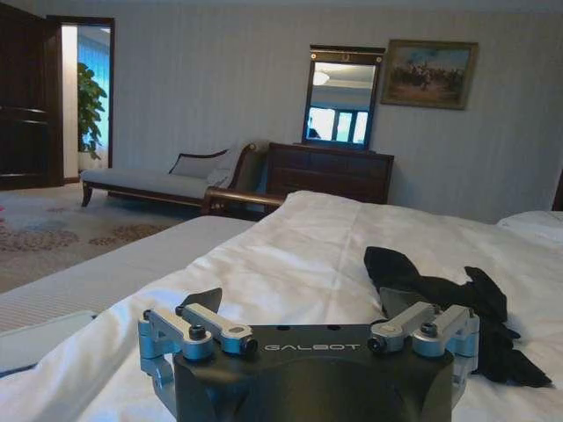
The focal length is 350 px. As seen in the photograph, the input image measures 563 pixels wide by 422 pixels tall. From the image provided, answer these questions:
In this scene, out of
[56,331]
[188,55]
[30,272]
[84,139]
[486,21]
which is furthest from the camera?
[84,139]

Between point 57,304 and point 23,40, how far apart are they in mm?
4491

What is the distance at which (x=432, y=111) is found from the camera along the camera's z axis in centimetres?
339.9

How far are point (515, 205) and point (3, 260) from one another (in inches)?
164.27

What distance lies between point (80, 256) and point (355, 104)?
2797 millimetres

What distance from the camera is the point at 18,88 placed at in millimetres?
3905

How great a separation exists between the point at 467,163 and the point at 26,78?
493.3cm

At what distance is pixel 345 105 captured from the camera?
11.618ft

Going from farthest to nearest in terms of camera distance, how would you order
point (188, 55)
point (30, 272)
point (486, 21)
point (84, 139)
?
point (84, 139), point (188, 55), point (486, 21), point (30, 272)

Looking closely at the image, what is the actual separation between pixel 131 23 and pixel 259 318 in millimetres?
4497

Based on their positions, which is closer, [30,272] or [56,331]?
[56,331]

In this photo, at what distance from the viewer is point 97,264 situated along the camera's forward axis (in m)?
1.049

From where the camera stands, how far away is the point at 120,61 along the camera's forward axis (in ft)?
13.209

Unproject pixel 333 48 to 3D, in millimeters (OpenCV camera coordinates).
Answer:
(502, -1671, 3458)

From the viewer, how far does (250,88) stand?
374.5 cm

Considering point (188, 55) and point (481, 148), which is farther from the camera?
point (188, 55)

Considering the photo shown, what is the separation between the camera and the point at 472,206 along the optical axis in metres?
3.457

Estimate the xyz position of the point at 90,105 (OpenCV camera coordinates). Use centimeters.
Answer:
(-288.9, -164.8, 512.8)

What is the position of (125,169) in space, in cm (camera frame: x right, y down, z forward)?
(-177.1, -51.7, 385.9)

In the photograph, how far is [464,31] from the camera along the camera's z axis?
3.226m

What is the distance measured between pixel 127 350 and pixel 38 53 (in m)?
4.971

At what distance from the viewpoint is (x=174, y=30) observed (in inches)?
150.49

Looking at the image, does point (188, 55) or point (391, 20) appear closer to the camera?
point (391, 20)
